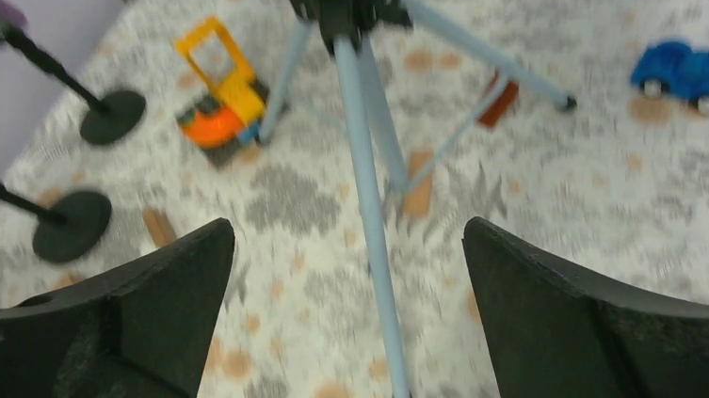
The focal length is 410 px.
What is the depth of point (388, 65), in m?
0.541
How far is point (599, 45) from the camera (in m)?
0.476
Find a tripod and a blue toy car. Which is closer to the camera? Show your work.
Tripod: at (384, 125), depth ≈ 31.5 cm
Blue toy car: at (691, 73), depth ≈ 39.3 cm
Compare the depths: 31.5 < 39.3
Closer: tripod
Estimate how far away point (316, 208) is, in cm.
46.5
